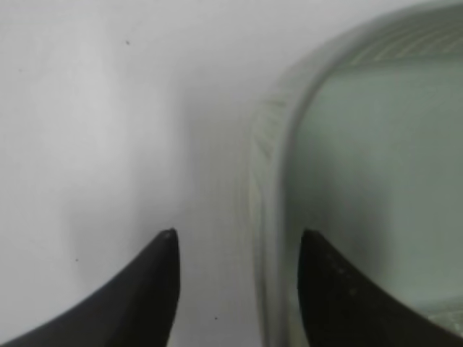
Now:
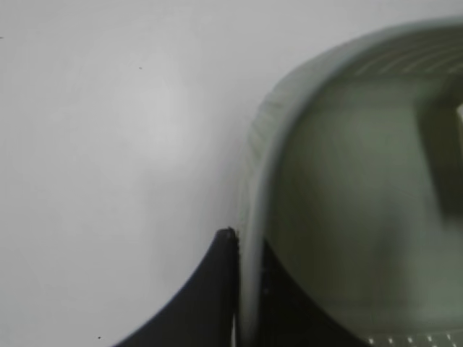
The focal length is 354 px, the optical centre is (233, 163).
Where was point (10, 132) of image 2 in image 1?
out of view
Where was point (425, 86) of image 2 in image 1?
out of view
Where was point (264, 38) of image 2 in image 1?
[336, 18]
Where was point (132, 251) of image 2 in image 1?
hidden
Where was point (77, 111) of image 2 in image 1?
[24, 115]
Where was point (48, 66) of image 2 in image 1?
out of view
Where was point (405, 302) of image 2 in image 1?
out of view
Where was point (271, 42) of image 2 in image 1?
[346, 24]
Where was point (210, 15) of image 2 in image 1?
out of view
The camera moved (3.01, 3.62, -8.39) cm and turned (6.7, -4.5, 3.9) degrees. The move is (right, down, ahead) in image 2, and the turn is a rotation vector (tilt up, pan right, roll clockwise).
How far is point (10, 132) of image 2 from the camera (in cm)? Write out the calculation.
In image 1: out of view, so can't triangulate
Depth ≈ 22.6 cm
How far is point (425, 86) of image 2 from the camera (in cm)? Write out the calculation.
In image 1: out of view, so can't triangulate
Depth ≈ 19.2 cm
